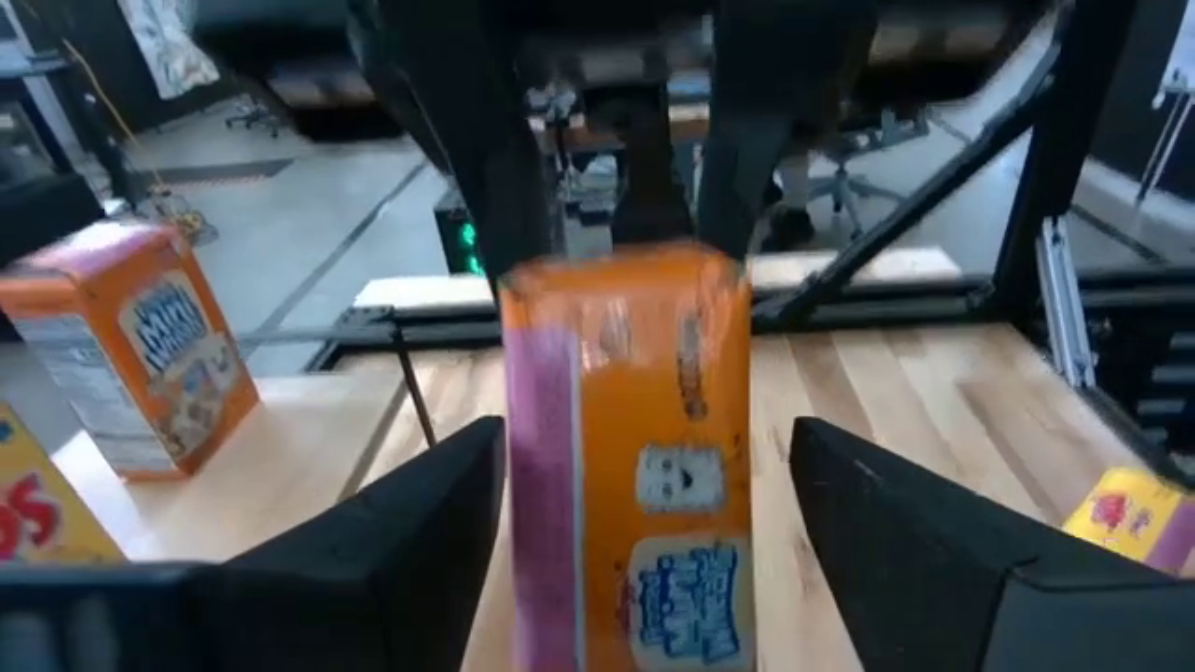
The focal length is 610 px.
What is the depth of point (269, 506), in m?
0.304
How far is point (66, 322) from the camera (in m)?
0.271
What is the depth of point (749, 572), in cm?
9.7
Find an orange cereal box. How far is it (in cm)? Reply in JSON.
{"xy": [628, 323], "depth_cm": 9.7}
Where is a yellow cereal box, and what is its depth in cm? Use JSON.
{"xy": [51, 532], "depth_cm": 21.2}
